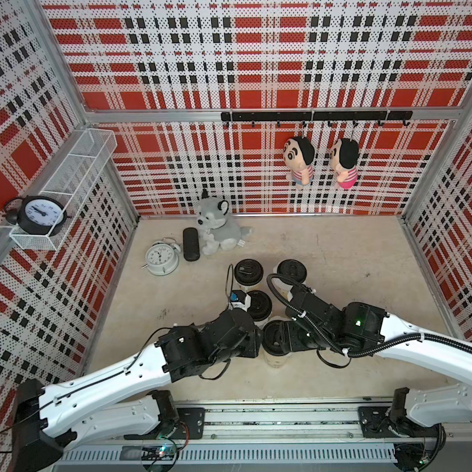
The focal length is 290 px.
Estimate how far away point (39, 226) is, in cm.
63.6
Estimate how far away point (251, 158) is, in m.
1.08
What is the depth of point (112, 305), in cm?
97.6
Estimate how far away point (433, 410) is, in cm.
56.8
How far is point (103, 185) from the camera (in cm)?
104.8
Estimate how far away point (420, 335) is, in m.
0.45
